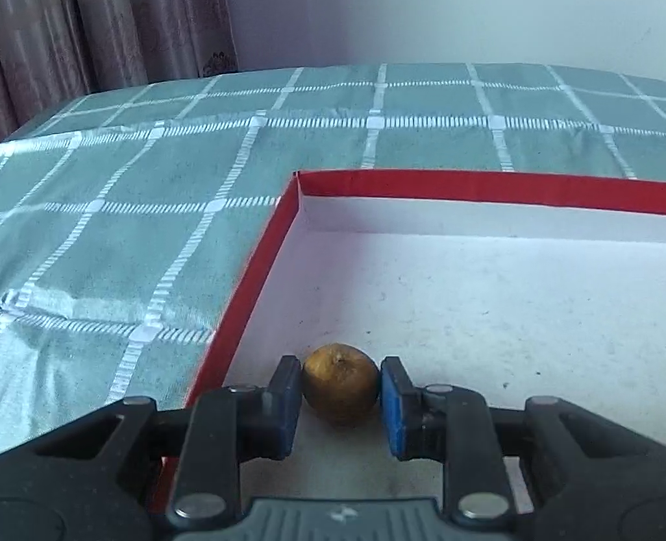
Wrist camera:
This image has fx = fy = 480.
<question>how far away is the spot at x=332, y=27 from the camera in this shot
Reply in plain English.</question>
<answer>Approximately 1.015 metres.</answer>
<question>Does this frame include the green checked cloth?</question>
<answer>yes</answer>
<question>What's the distance to the small brownish fruit from the camera position? Reply in plain English.</question>
<answer>Close to 0.144 metres.</answer>
<question>depth of the spot at x=213, y=184
Reply in plain English.</question>
<answer>Estimated at 0.304 metres.</answer>
